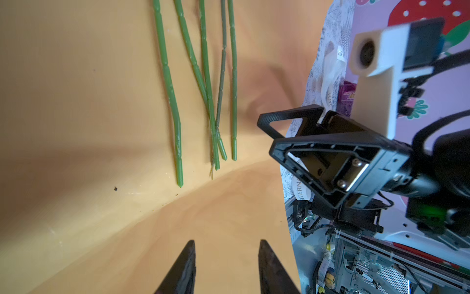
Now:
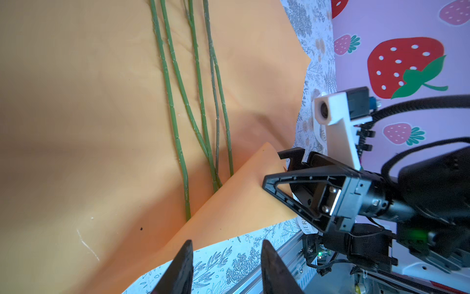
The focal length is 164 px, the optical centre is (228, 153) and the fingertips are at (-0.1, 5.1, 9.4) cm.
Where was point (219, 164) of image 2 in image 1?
[221, 115]
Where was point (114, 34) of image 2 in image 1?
out of view
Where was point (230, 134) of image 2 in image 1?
[237, 76]
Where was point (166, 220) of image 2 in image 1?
[150, 179]
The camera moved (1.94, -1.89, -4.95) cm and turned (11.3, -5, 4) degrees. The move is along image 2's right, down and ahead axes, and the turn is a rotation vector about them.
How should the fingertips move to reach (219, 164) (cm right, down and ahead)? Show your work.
Match in image 1: (221, 115)
Lens distortion: small, but non-square pixels can throw off triangulation
Depth by eye ≈ 24.1 cm
Right of the camera = (x - centre x) * depth / focal length = (219 - 228) * 24.1 / 164 = -1.3 cm
Down from the camera = (y - centre y) * depth / focal length = (164 - 153) * 24.1 / 164 = 1.6 cm
From the fingertips = (right, down, depth) - fingertips = (-1.3, 1.6, 24.1) - (-0.1, 5.1, 9.4) = (-1.2, -3.5, 14.7) cm
Between the fingers? no
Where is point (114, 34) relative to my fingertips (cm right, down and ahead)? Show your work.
Match in image 1: out of view, so can't triangulate
Depth by eye ≈ 16.3 cm
Right of the camera ≈ -11.4 cm
Down from the camera ≈ -11.1 cm
From the fingertips = (right, down, depth) - fingertips = (-11.4, -11.1, 16.3) - (-0.1, 5.1, 9.4) = (-11.3, -16.2, 6.9) cm
Between the fingers? no
